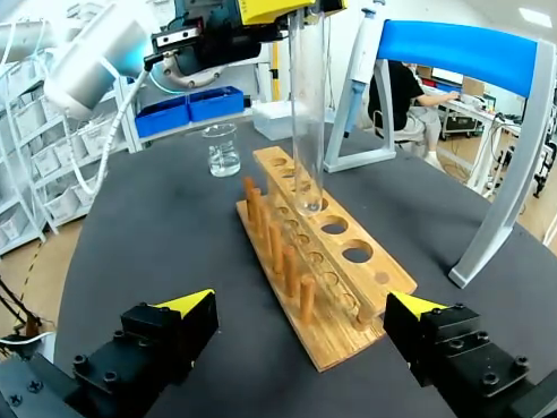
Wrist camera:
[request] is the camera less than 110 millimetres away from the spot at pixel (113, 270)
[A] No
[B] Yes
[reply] A
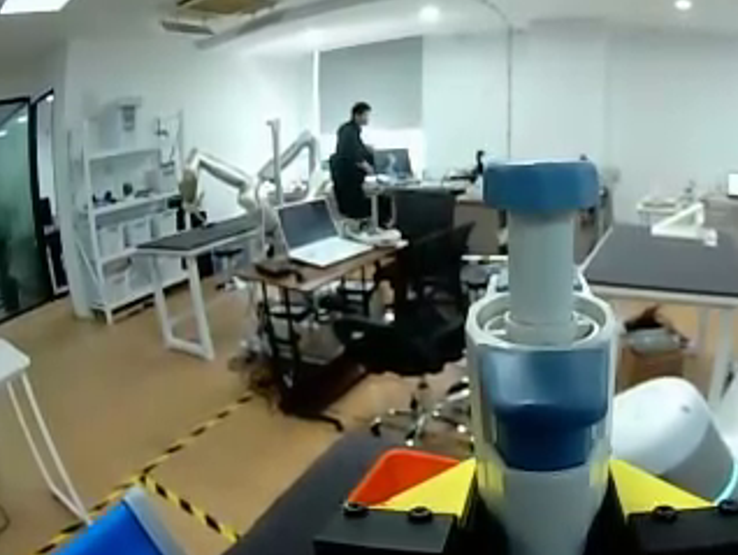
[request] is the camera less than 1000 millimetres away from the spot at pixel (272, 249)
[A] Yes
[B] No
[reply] B
